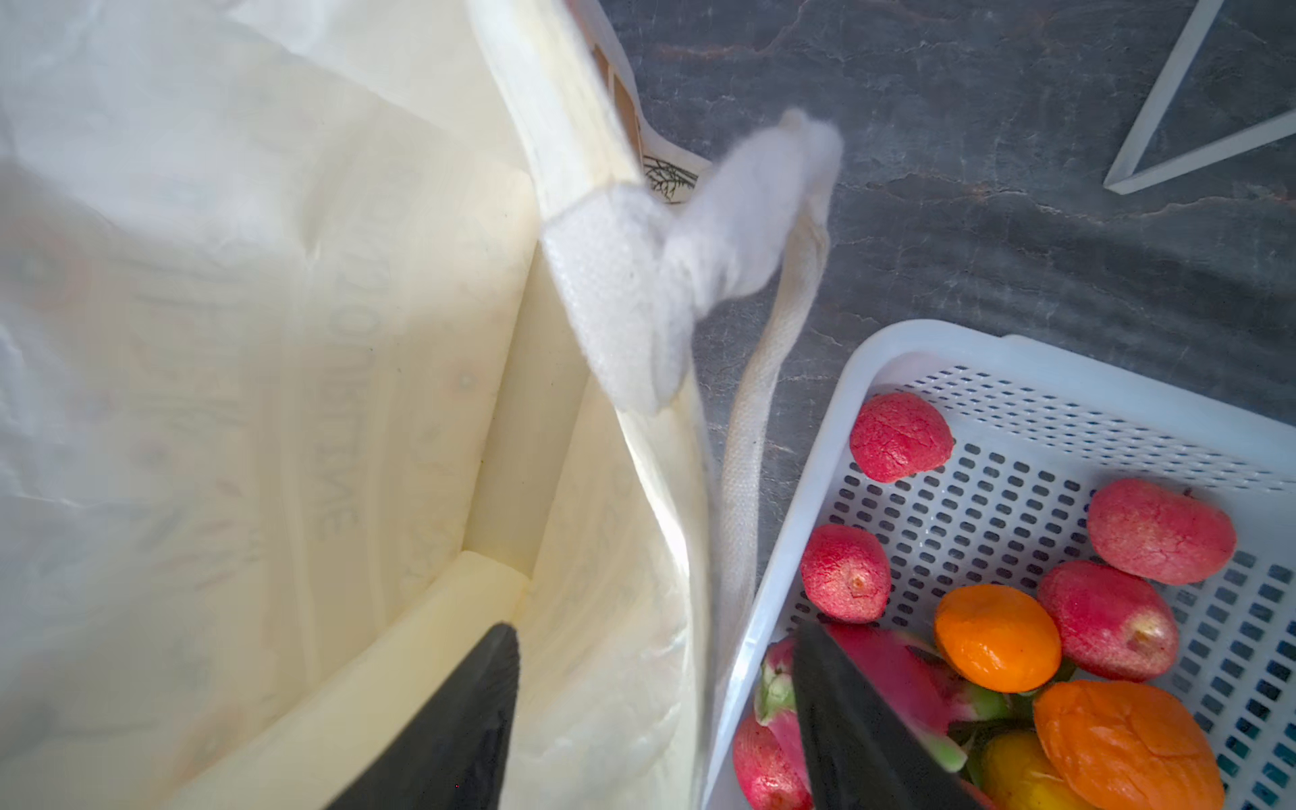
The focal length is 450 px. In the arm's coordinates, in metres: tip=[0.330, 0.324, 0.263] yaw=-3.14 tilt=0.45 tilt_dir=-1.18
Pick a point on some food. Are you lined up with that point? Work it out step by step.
Food: pixel (1163, 535)
Going straight down, the gripper lands at: (709, 444)
Offset right in the image ≈ 0.244 m
Offset up in the image ≈ -0.031 m
Image right, in the arm's axes = (cos(yaw), sin(yaw)) = (cos(-3.14), sin(-3.14)) = (-1.000, -0.002)
Image up, in the arm's axes = (-sin(yaw), cos(yaw)) = (0.002, -1.000)
Move = offset right * image right + offset up * image up = 0.244 * (-1.000, -0.002) + (-0.031) * (0.002, -1.000) = (-0.244, 0.031) m
Goal = tip + move = (0.330, 0.324) + (-0.244, 0.031) = (0.086, 0.355) m
Distance to move = sqrt((-0.244)^2 + 0.031^2) = 0.246 m
Lined up (within 0.02 m)? 0.246 >= 0.02, so no
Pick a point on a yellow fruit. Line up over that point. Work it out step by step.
Yellow fruit: pixel (1023, 783)
Going straight down, the gripper lands at: (709, 444)
Offset right in the image ≈ 0.183 m
Offset up in the image ≈ -0.170 m
Image right, in the arm's axes = (cos(yaw), sin(yaw)) = (cos(-3.14), sin(-3.14)) = (-1.000, -0.002)
Image up, in the arm's axes = (-sin(yaw), cos(yaw)) = (0.002, -1.000)
Move = offset right * image right + offset up * image up = 0.183 * (-1.000, -0.002) + (-0.170) * (0.002, -1.000) = (-0.183, 0.170) m
Goal = tip + move = (0.330, 0.324) + (-0.183, 0.170) = (0.147, 0.494) m
Distance to move = sqrt((-0.183)^2 + 0.170^2) = 0.250 m
Lined up to begin with (within 0.02 m)? 0.250 >= 0.02, so no
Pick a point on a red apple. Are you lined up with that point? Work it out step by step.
Red apple: pixel (1109, 611)
Going straight down, the gripper lands at: (709, 444)
Offset right in the image ≈ 0.223 m
Offset up in the image ≈ -0.074 m
Image right, in the arm's axes = (cos(yaw), sin(yaw)) = (cos(-3.14), sin(-3.14)) = (-1.000, -0.002)
Image up, in the arm's axes = (-sin(yaw), cos(yaw)) = (0.002, -1.000)
Move = offset right * image right + offset up * image up = 0.223 * (-1.000, -0.002) + (-0.074) * (0.002, -1.000) = (-0.223, 0.074) m
Goal = tip + move = (0.330, 0.324) + (-0.223, 0.074) = (0.107, 0.398) m
Distance to move = sqrt((-0.223)^2 + 0.074^2) = 0.235 m
Lined up (within 0.02 m)? 0.235 >= 0.02, so no
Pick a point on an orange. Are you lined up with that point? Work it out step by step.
Orange: pixel (996, 634)
Going straight down, the gripper lands at: (709, 444)
Offset right in the image ≈ 0.165 m
Offset up in the image ≈ -0.088 m
Image right, in the arm's axes = (cos(yaw), sin(yaw)) = (cos(-3.14), sin(-3.14)) = (-1.000, -0.002)
Image up, in the arm's axes = (-sin(yaw), cos(yaw)) = (0.002, -1.000)
Move = offset right * image right + offset up * image up = 0.165 * (-1.000, -0.002) + (-0.088) * (0.002, -1.000) = (-0.165, 0.088) m
Goal = tip + move = (0.330, 0.324) + (-0.165, 0.088) = (0.165, 0.412) m
Distance to move = sqrt((-0.165)^2 + 0.088^2) = 0.187 m
Lined up (within 0.02 m)? 0.187 >= 0.02, so no
